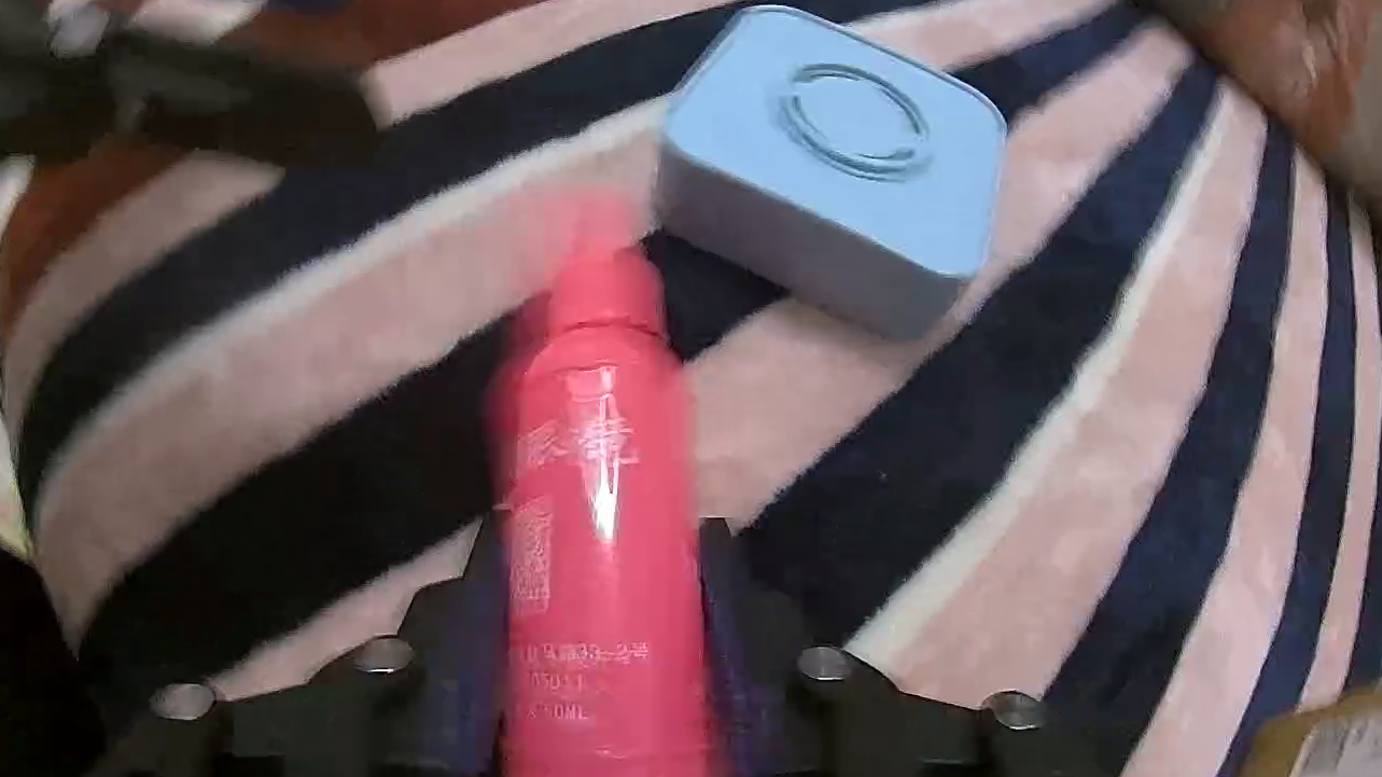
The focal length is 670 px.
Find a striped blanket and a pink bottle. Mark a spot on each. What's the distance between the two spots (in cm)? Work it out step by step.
Striped blanket: at (1148, 490), depth ≈ 12.1 cm
Pink bottle: at (604, 680), depth ≈ 8.5 cm
Offset in the image plane ≈ 13.8 cm
Depth offset = 12.1 - 8.5 = 3.6 cm
Distance = √(offset in the image plane² + depth offset²) = √(13.8² + 3.6²) = 14.3 cm
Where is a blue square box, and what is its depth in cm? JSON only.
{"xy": [843, 169], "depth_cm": 13.1}
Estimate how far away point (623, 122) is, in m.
0.17
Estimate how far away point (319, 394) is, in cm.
12.7
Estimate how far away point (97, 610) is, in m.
0.10
